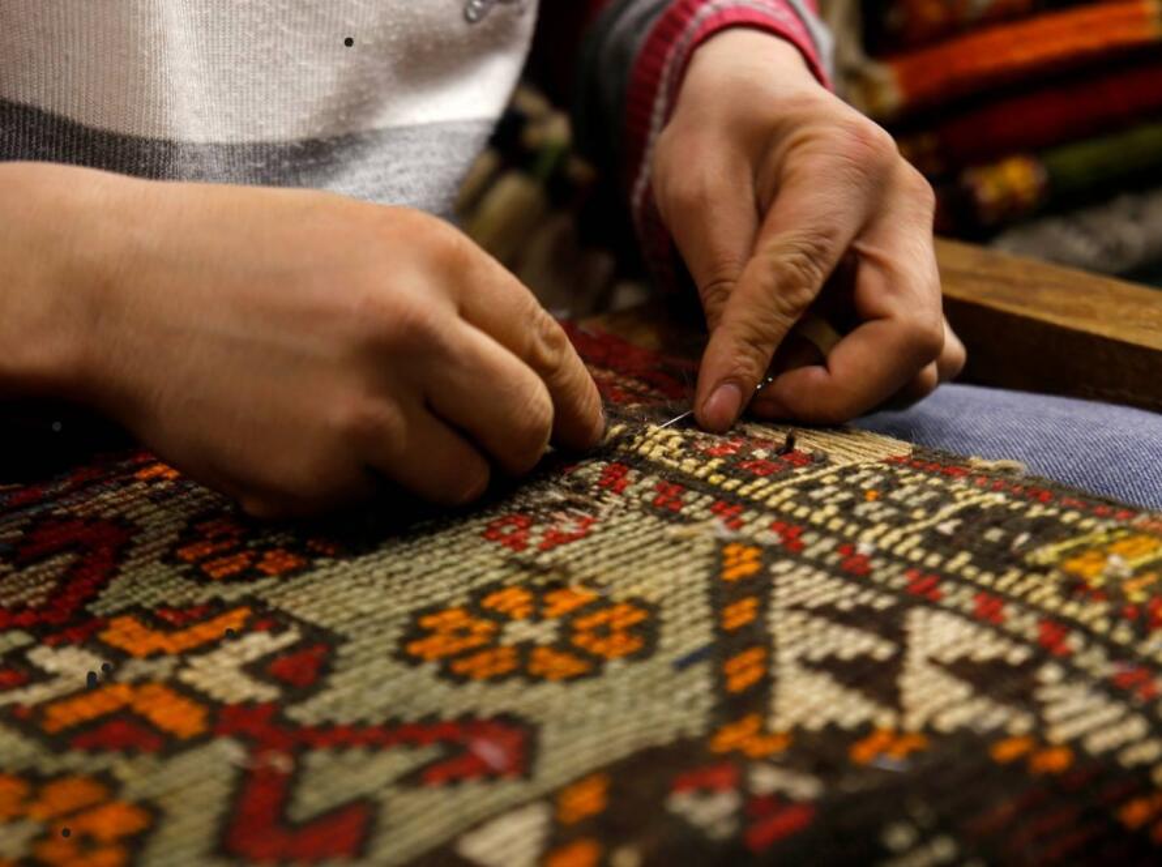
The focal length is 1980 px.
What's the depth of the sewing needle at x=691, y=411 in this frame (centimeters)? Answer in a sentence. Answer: That's 56.4 centimeters.
